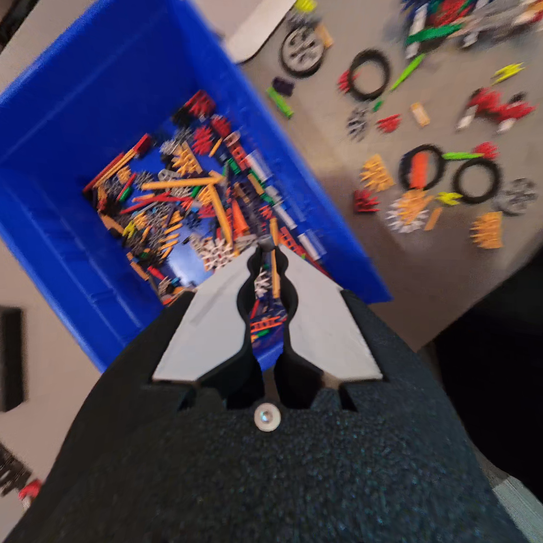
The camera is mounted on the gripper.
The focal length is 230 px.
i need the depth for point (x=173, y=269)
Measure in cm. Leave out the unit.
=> 26.9
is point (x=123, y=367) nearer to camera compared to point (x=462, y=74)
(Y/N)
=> Y
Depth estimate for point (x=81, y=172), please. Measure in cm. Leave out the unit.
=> 24.6
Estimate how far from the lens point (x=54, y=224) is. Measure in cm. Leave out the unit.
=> 21.3
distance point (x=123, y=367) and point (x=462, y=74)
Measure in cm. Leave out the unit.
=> 36.6
